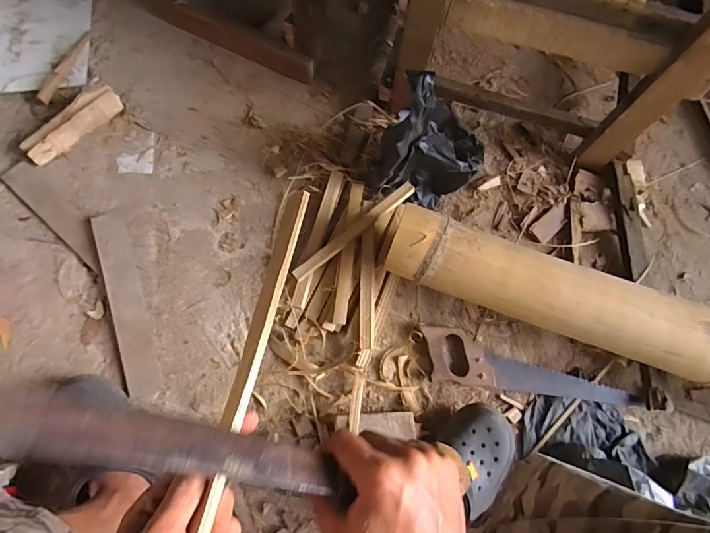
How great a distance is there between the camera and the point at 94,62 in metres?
0.899

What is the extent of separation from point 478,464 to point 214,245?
0.579 metres

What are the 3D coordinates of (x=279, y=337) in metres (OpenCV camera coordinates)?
(-0.130, 0.122, 0.721)

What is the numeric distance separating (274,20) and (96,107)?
1.400 ft

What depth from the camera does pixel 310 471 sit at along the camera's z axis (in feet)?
0.916

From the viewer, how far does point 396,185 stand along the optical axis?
2.570 ft

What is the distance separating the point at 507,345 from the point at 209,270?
21.66 inches

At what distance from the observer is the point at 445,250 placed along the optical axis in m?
0.647

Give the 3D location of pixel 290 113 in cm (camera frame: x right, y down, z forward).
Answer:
(-13.7, -32.3, 88.5)

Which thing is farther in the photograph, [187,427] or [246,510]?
[246,510]

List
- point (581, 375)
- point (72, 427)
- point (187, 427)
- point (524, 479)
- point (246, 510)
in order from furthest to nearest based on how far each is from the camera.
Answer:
point (581, 375), point (246, 510), point (524, 479), point (187, 427), point (72, 427)

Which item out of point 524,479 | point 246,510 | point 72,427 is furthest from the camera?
point 246,510

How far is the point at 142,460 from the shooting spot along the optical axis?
0.753ft

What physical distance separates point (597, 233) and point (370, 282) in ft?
1.512

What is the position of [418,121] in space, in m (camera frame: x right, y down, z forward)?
(0.092, -0.211, 0.611)

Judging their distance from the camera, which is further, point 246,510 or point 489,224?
point 489,224

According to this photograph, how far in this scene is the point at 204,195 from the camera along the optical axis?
81.1 cm

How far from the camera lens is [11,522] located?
1.432 feet

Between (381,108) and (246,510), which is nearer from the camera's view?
(246,510)

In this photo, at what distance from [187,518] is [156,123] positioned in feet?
2.674

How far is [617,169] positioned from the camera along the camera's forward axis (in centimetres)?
81.9

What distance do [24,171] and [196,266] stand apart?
393 millimetres

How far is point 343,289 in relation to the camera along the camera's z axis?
0.729m
